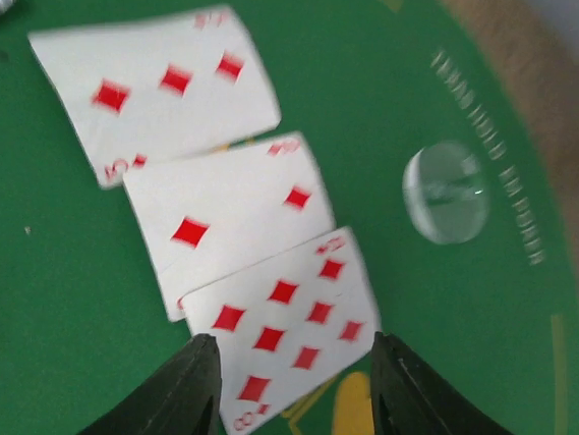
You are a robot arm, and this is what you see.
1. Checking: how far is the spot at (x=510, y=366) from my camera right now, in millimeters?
248mm, roughly.
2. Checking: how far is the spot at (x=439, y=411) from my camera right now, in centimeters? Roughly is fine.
Approximately 6cm.
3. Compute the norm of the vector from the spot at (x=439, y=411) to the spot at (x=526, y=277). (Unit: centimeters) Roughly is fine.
About 25cm, straight-line.
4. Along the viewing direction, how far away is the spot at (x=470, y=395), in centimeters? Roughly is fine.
Close to 23cm.
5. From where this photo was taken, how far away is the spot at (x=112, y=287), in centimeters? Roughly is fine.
14cm or so.
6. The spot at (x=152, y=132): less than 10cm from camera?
No
